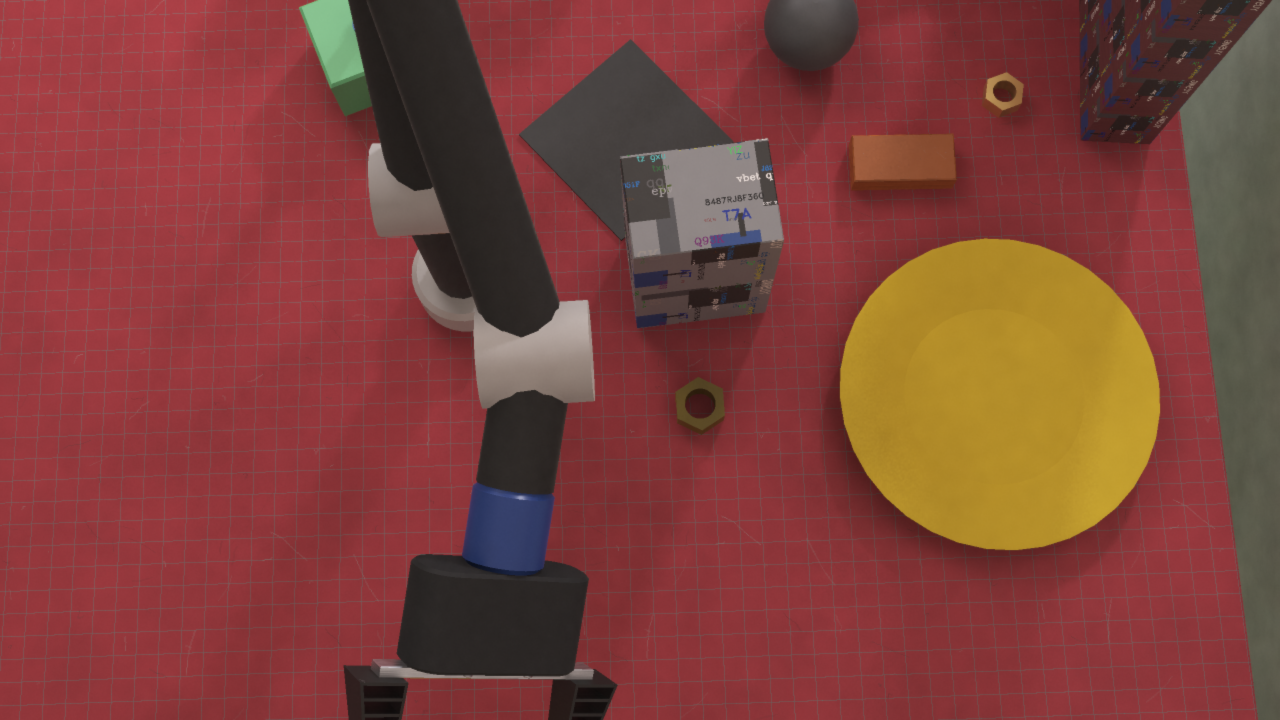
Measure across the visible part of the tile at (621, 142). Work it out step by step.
Actual size ≈ 10.9 cm
Edges: (572, 190), (678, 87)
Size in pixels = √((678 − 572)² + (190 − 87)²) = 148 px
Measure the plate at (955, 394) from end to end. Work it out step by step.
Actual size ≈ 21.4 cm
Edges: (840, 394), (1158, 394)
Size in pixels = 1158 − 840 = 318 px
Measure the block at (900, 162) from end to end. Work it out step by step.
Actual size ≈ 7.4 cm
Edges: (850, 163), (955, 161)
Size in pixels = √((955 − 850)² + (163 − 161)²) = 105 px
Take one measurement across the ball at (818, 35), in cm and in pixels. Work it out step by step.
Actual size ≈ 6.2 cm
Edges: (765, 35), (855, 35)
Size in pixels = 855 − 765 = 90 px
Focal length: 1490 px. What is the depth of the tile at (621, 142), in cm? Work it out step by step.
Depth = focal length × actual size ÷ size in pixels = 1490 × 10.9 ÷ 148 = 109.7 cm
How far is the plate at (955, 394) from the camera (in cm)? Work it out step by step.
Depth = focal length × actual size ÷ size in pixels = 1490 × 21.4 ÷ 318 = 100.3 cm
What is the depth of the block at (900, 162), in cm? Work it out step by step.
Depth = focal length × actual size ÷ size in pixels = 1490 × 7.4 ÷ 105 = 105.0 cm
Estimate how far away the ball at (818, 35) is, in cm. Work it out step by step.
Depth = focal length × actual size ÷ size in pixels = 1490 × 6.2 ÷ 90 = 102.6 cm
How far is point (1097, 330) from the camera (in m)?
1.02
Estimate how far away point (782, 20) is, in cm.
103.1
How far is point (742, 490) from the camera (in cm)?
101.1
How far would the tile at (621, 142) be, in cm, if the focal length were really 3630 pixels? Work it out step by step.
Depth = focal length × actual size ÷ size in pixels = 3630 × 10.9 ÷ 148 = 267.3 cm
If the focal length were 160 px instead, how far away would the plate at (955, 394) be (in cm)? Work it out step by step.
Depth = focal length × actual size ÷ size in pixels = 160 × 21.4 ÷ 318 = 10.8 cm
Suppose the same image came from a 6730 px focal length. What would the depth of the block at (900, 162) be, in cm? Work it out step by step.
Depth = focal length × actual size ÷ size in pixels = 6730 × 7.4 ÷ 105 = 474.3 cm
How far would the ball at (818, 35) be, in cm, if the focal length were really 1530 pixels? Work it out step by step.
Depth = focal length × actual size ÷ size in pixels = 1530 × 6.2 ÷ 90 = 105.4 cm
